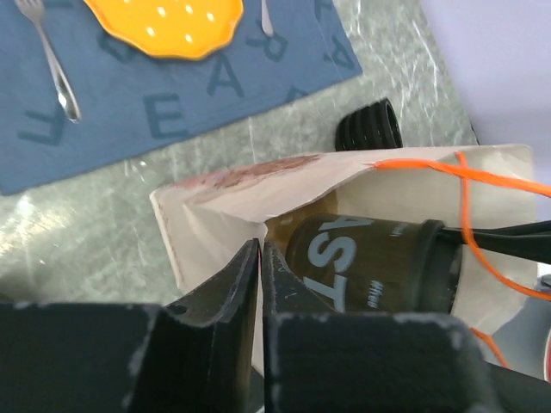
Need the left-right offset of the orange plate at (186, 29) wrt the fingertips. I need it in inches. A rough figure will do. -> Just about 4 in left.
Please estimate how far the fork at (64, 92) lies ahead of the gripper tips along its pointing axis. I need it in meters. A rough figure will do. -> 0.24 m in the pointing direction.
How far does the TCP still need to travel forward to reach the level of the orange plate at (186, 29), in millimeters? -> That'd be 351 mm.
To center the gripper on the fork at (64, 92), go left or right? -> Left, as far as I can tell.
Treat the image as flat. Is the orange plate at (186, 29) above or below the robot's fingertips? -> In the image, the orange plate at (186, 29) is above the robot's fingertips.
